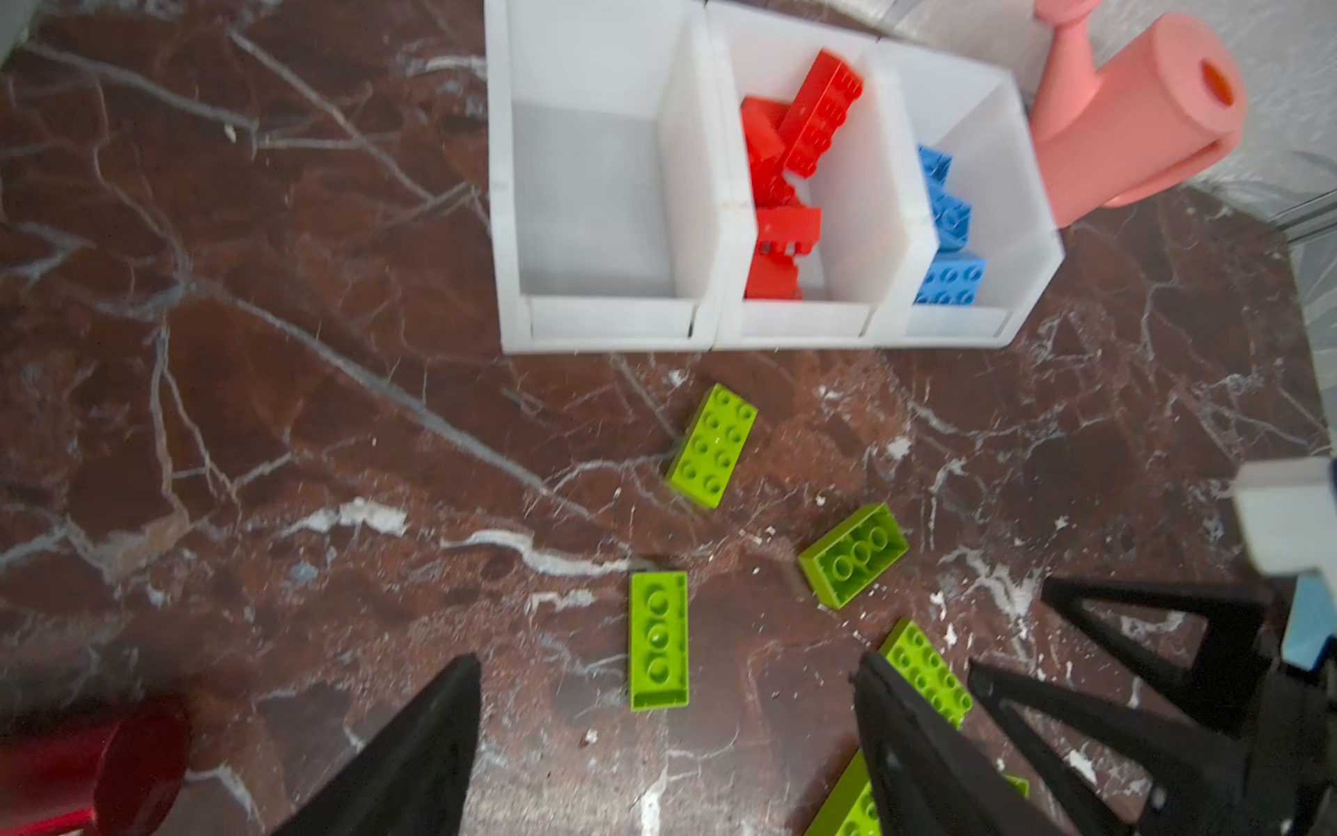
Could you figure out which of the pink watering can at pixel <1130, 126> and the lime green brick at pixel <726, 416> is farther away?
It's the pink watering can.
